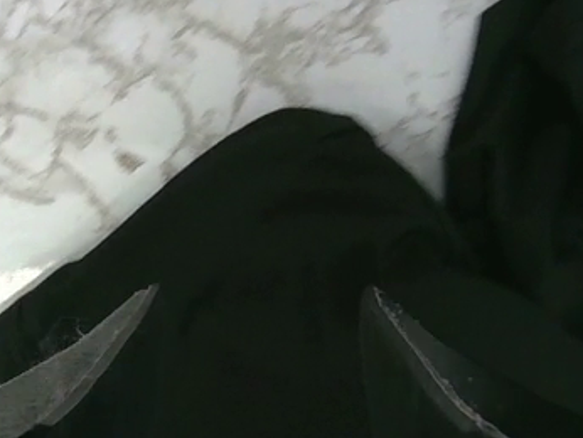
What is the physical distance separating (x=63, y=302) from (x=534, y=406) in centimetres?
14.0

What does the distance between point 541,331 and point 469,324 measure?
0.02 meters

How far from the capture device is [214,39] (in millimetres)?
191

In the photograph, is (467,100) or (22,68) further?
(467,100)

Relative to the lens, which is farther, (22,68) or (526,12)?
(526,12)

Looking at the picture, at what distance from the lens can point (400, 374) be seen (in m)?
0.11

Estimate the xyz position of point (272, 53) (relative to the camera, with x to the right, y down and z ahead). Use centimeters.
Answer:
(-0.6, -4.9, 19.6)

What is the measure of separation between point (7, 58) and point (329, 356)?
124mm

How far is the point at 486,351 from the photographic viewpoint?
0.18 metres

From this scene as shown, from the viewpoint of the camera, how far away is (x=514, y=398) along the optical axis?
0.286 ft

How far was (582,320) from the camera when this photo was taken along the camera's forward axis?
200 mm

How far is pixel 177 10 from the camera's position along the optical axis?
0.19 m

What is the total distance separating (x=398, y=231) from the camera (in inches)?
7.32

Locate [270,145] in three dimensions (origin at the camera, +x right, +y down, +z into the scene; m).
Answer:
(-0.006, -0.021, 0.191)

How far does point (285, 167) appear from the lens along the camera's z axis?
0.19 m

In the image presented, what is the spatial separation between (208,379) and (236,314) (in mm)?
22

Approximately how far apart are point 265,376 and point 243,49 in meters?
0.10

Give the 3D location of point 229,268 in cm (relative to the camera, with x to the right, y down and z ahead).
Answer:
(-1.8, 1.4, 18.8)

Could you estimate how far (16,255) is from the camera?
19.2 centimetres

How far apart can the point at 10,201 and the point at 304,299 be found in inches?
3.53
